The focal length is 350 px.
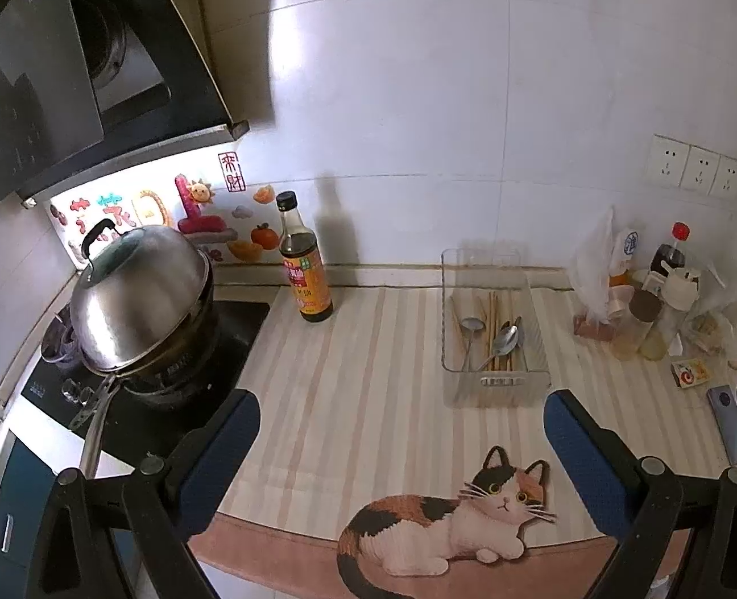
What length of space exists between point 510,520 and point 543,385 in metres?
0.181

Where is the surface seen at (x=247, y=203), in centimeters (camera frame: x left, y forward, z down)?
(22.5, 60.1, -17.3)

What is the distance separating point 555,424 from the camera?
3.84 inches

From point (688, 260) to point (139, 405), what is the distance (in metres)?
1.003

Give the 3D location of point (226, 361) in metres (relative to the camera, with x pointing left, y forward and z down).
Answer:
(0.251, 0.576, 0.109)

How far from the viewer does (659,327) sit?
0.427m

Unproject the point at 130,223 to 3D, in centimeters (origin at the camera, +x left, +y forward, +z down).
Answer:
(56.7, 67.3, -17.1)

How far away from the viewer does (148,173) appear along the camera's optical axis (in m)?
0.573

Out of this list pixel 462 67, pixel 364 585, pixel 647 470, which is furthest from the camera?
pixel 462 67

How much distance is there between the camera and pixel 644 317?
1.342 feet

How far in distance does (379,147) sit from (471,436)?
17.30 inches

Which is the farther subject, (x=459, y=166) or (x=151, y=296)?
(x=459, y=166)

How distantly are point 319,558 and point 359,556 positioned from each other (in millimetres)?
49

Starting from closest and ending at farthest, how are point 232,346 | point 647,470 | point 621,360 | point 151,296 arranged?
point 647,470 → point 151,296 → point 621,360 → point 232,346

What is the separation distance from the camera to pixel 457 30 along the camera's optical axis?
348mm

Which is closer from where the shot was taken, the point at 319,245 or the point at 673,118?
the point at 673,118

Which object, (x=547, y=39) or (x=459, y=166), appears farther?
(x=459, y=166)

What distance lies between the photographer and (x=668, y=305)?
395mm

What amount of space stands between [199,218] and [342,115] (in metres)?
0.366

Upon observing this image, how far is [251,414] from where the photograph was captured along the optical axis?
0.353 ft

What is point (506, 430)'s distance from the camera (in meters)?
0.435

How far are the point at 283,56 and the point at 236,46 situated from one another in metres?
0.083

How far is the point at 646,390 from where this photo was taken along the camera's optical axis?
422 millimetres
